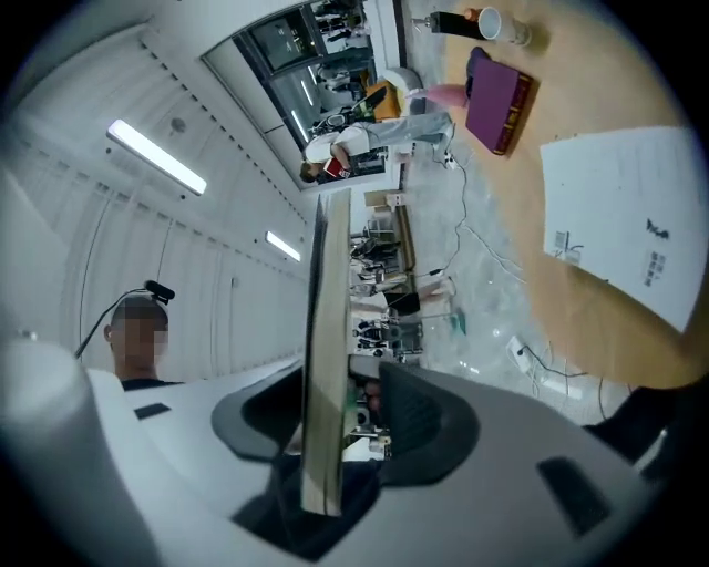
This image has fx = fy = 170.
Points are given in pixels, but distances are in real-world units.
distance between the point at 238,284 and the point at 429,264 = 10.1 ft.
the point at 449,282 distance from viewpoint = 6.0 ft.
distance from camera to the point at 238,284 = 7.7 ft.
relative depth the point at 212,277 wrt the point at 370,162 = -4.9 ft.
